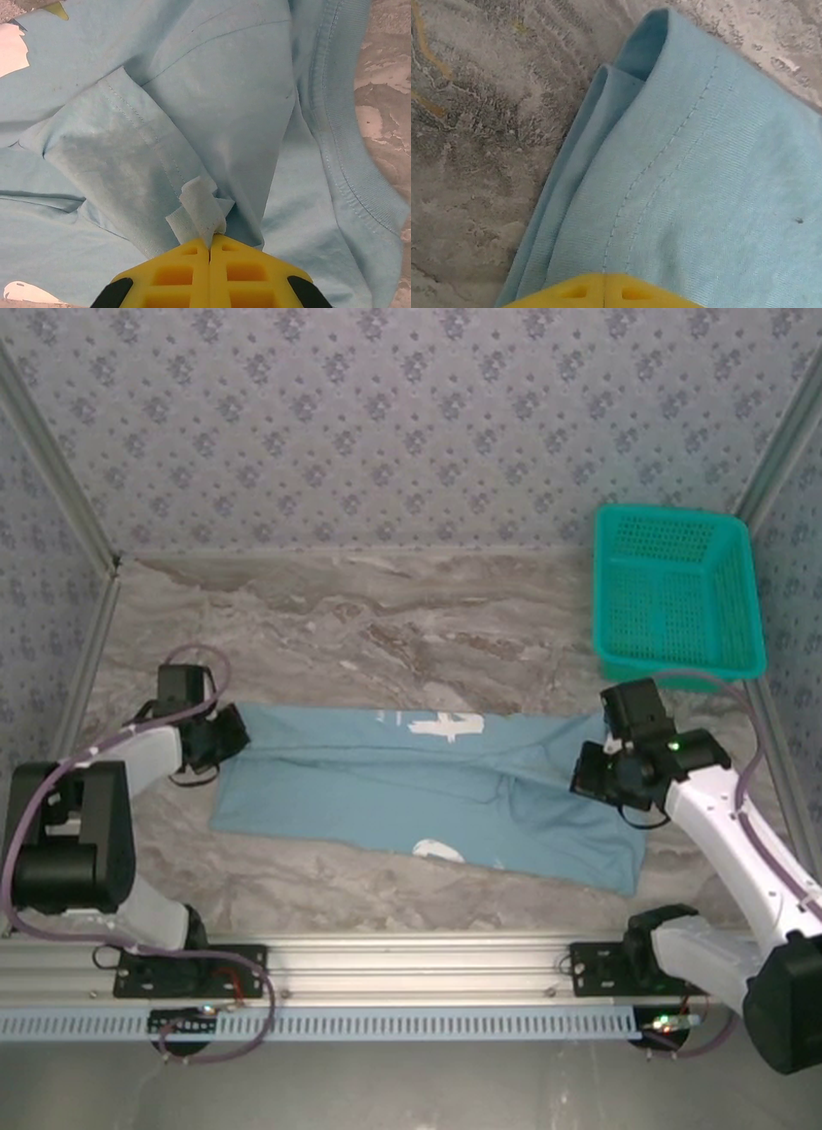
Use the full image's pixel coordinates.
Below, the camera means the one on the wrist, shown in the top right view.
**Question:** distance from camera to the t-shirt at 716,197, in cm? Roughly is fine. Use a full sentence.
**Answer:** From the lens, the t-shirt at 716,197 is about 11 centimetres away.

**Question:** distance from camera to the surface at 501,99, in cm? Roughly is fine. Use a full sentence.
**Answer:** From the lens, the surface at 501,99 is about 10 centimetres away.

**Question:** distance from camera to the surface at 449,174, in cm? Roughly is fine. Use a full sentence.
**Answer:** From the lens, the surface at 449,174 is about 9 centimetres away.

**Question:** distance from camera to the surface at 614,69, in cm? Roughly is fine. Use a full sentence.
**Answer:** From the lens, the surface at 614,69 is about 10 centimetres away.

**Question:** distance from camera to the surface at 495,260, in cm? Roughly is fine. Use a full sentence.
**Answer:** From the lens, the surface at 495,260 is about 10 centimetres away.

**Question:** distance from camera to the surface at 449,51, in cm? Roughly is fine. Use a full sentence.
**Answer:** From the lens, the surface at 449,51 is about 9 centimetres away.

